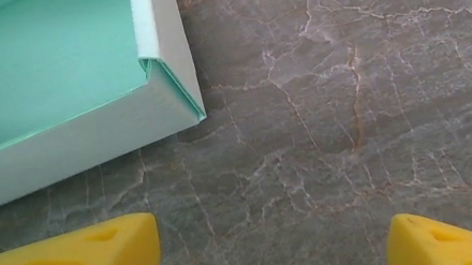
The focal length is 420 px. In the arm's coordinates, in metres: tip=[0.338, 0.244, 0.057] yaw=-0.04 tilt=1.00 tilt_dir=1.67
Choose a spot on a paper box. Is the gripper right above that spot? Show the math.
Paper box: pixel (59, 68)
Where the gripper would land: (302, 257)
Gap right in the image: about -0.102 m
Gap up in the image: about 0.077 m
Image right, in the arm's axes = (cos(yaw), sin(yaw)) = (cos(-0.04), sin(-0.04)) = (0.999, -0.040)
Image up, in the arm's axes = (-sin(yaw), cos(yaw)) = (0.040, 0.999)
Move = gap right * image right + gap up * image up = -0.102 * (0.999, -0.040) + 0.077 * (0.040, 0.999) = (-0.099, 0.081) m
New position = tip + move = (0.338, 0.244) + (-0.099, 0.081) = (0.239, 0.325) m
Length of the move = sqrt((-0.099)^2 + 0.081^2) = 0.128 m
Lined up (within 0.02 m)? 0.128 >= 0.02, so no
